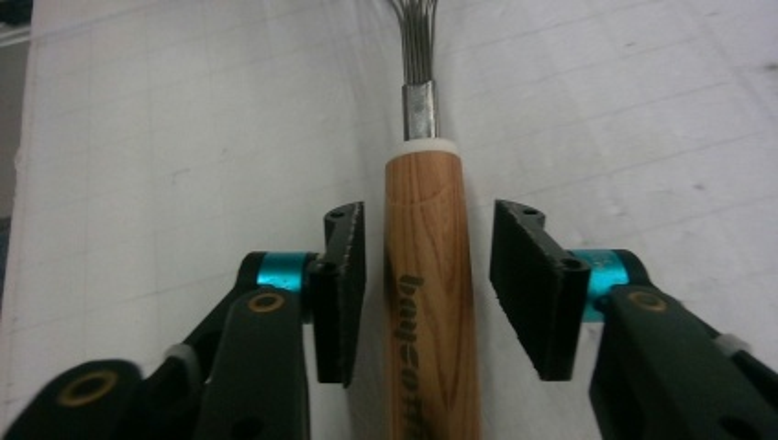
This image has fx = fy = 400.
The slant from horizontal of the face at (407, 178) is 22°.
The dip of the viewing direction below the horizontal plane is 69°.
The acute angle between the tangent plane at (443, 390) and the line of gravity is 80°.
